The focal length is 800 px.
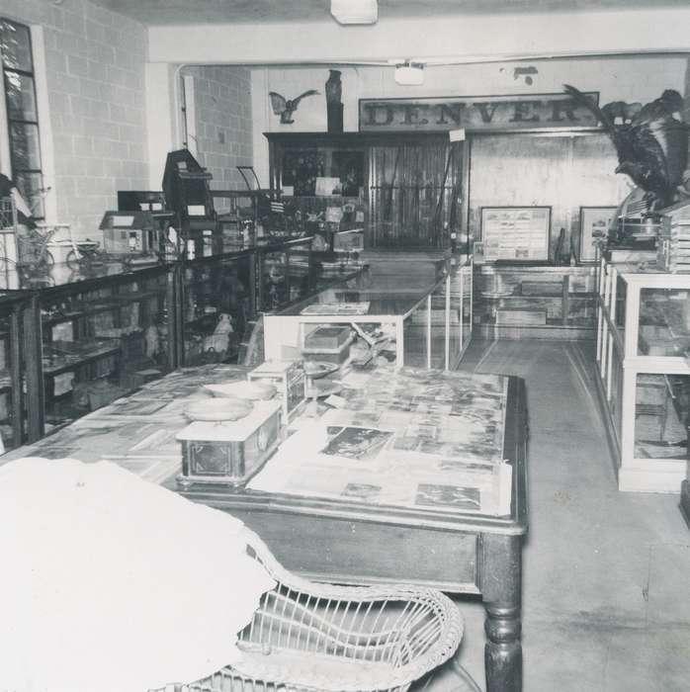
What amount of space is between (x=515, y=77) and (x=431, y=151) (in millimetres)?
1407

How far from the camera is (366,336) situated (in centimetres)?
444

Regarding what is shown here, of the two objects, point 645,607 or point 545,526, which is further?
point 545,526

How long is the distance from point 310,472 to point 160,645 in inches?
35.5

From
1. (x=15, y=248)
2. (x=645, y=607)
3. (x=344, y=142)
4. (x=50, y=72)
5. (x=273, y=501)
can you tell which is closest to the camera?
(x=273, y=501)

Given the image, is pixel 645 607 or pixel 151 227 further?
pixel 151 227

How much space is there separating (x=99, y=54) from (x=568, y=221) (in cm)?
585

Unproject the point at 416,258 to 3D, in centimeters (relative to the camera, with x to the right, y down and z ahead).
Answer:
(85, -104, 956)

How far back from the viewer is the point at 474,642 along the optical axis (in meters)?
3.16

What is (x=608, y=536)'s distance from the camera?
161 inches

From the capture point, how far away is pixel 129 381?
18.5 feet

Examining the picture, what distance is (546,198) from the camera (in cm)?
1009

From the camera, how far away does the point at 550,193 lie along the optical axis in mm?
10062

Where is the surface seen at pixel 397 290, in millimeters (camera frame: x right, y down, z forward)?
(379, -400, 5750)

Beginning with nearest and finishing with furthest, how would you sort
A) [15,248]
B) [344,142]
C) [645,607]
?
1. [645,607]
2. [15,248]
3. [344,142]

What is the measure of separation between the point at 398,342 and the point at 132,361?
236cm

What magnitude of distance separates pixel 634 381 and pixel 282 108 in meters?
7.20

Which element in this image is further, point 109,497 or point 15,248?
point 15,248

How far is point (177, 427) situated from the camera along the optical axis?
277cm

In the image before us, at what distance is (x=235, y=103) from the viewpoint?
10.1 m

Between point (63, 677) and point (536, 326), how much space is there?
8.96 metres

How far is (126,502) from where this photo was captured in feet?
5.01

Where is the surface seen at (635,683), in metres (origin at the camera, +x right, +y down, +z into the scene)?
(1.02, 1.18, 2.82)
